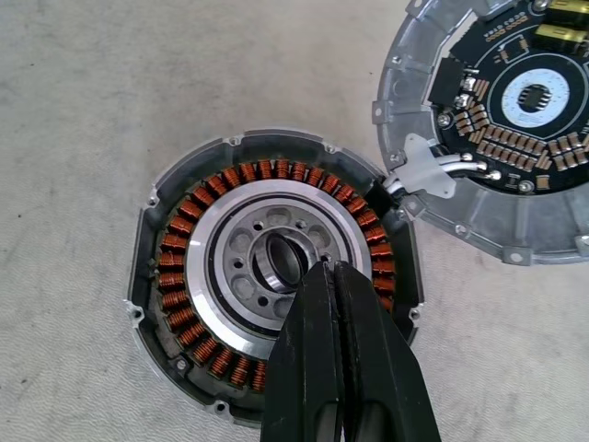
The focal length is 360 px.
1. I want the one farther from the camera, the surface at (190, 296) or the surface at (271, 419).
the surface at (190, 296)
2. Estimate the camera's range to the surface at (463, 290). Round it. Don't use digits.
fourteen centimetres
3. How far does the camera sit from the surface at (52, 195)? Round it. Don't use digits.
thirteen centimetres
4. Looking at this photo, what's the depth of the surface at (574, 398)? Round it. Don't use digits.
thirteen centimetres
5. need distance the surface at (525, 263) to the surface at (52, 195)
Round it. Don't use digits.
sixteen centimetres
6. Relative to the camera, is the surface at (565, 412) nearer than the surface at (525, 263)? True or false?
false
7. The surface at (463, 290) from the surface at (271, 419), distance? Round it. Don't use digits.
eleven centimetres
